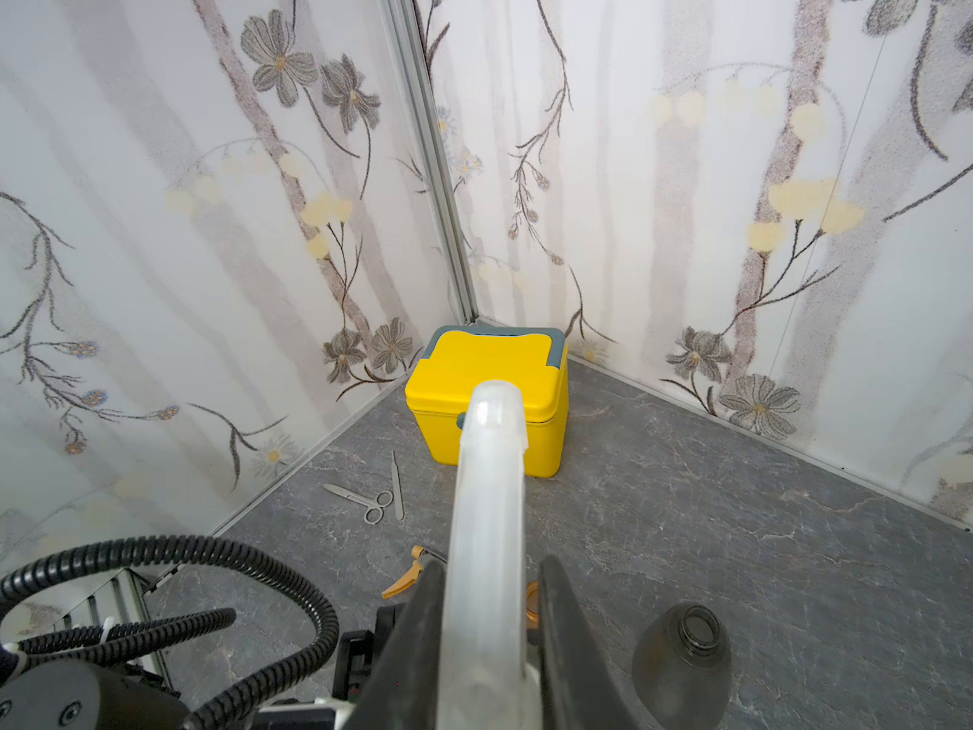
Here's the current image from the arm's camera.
**Q: lateral offset of the dark bottle from the end effector's fingertips. (Unit: cm) Roughly is fine. Use signs: + is right.**
+15

**how far is the dark bottle off the gripper line vertically in the hand cam
(Unit: cm) Roughly is fine. Use signs: + is down.**
+26

**How far is it, along the gripper's heading, from the fingertips to the dark bottle? (Unit: cm) Roughly is fine.**
13

